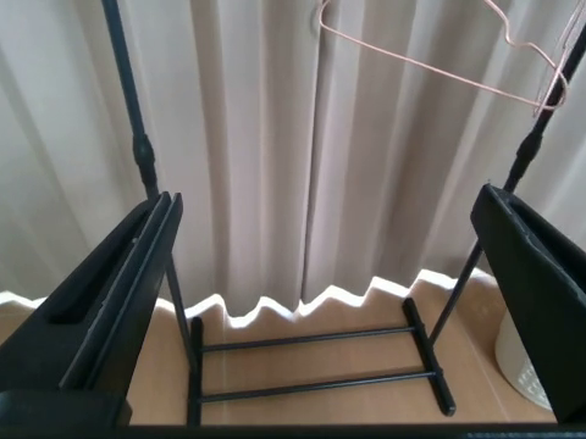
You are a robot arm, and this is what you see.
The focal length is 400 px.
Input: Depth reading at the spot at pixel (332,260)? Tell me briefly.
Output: The camera is 1.38 meters from the spot at pixel (332,260).
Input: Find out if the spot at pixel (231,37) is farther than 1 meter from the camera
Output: no
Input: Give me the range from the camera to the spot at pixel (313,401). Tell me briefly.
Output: The depth is 1.23 meters.
